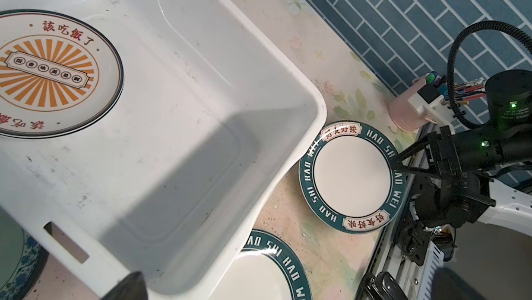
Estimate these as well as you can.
**Question:** Hey, can you tell whether the gripper is left or right of the plastic bin at pixel column 197, row 100 in this picture?
**Answer:** right

**Question:** Which side of the sunburst plate at pixel column 32, row 73 are the gripper jaws on in the image, right or left?
**Answer:** right

